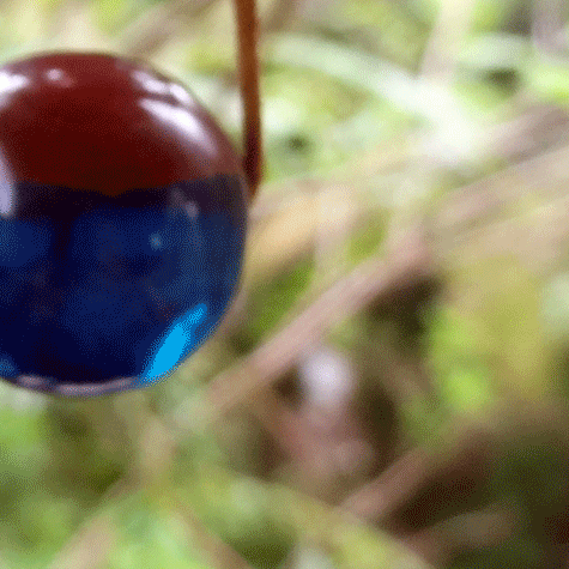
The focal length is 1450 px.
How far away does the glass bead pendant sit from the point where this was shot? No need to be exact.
8 centimeters
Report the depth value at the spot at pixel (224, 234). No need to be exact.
9 centimeters
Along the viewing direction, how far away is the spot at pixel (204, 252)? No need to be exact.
9 centimeters
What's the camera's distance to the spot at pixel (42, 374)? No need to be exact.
9 centimeters
